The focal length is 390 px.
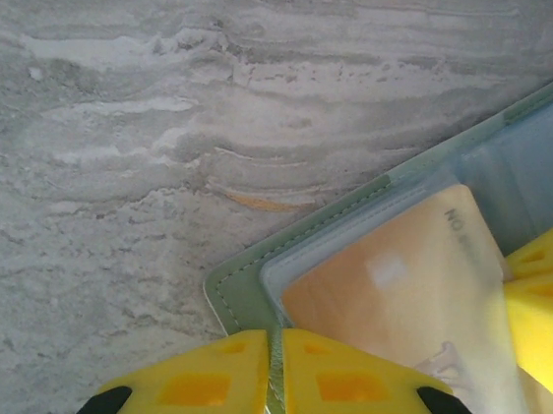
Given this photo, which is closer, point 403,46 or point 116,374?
point 116,374

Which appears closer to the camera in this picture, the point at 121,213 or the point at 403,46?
the point at 121,213

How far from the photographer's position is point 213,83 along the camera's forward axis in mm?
96

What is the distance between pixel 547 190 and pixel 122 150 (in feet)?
0.40

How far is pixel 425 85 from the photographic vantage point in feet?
0.38

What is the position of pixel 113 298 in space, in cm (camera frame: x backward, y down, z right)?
(-8.7, 2.1, -3.7)

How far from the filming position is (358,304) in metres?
0.09

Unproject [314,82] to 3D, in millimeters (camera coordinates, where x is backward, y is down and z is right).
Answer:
(-105, -34, 10)

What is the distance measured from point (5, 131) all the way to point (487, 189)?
12.6 centimetres

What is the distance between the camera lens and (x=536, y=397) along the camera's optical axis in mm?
106

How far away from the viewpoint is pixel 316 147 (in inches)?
4.09

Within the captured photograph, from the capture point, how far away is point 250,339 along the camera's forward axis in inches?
3.22

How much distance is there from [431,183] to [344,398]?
61mm

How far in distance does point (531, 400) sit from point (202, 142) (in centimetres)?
11.2

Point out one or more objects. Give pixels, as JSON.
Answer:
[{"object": "clear pocket", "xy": [392, 292]}]

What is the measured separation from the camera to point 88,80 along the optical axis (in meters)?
0.09

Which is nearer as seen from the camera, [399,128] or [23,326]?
[23,326]

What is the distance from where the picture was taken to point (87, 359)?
84 millimetres
